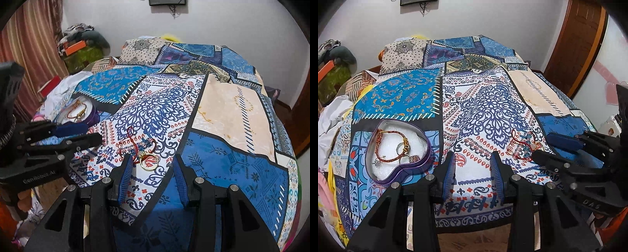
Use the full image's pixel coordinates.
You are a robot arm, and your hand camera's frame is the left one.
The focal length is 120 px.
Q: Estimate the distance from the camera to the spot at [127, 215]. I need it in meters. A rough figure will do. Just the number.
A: 0.08
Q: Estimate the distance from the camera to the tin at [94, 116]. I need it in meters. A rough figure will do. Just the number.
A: 0.22
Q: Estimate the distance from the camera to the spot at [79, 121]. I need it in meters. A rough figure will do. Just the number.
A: 0.20
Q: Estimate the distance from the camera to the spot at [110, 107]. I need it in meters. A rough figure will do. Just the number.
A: 0.26
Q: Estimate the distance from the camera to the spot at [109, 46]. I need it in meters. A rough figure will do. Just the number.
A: 1.38
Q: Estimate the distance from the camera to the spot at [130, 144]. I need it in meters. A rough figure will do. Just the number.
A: 0.15
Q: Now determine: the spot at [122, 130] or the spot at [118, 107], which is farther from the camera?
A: spot at [118, 107]
